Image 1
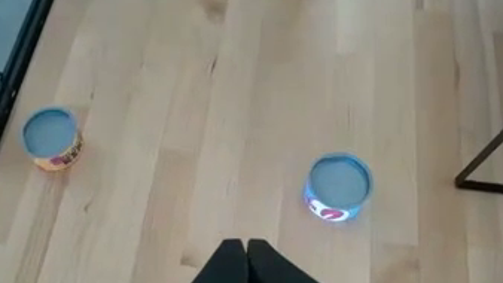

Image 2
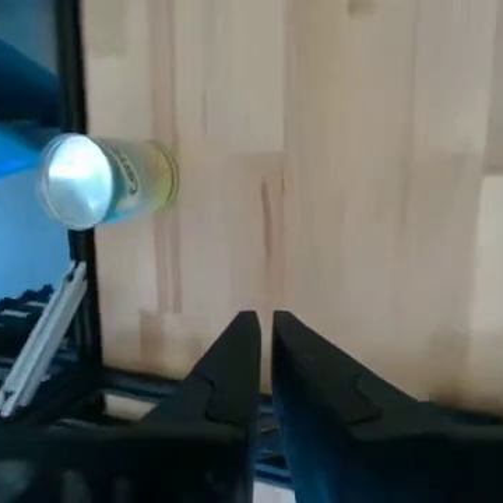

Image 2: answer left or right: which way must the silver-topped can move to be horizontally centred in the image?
right
